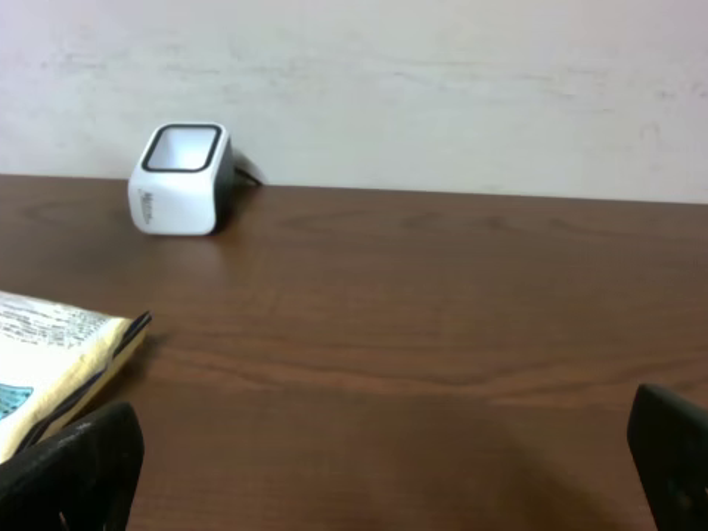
How far would I have to move to get from the surface at 102,424 to the surface at 339,244 in a straight line?
Answer: About 15.8 inches apart.
If you measured from the camera, would the surface at 339,244 or the surface at 6,384 be closer?
Answer: Going with the surface at 6,384.
How far would I have to move to get from the surface at 254,214 to the surface at 452,71 in a straight line?
Answer: approx 10.5 inches
How far away from the viewer does the surface at 102,424 sit?
Answer: I'd estimate 3.4 inches.
What's the range from the camera to the surface at 528,431?
Answer: Approximately 11.2 inches.
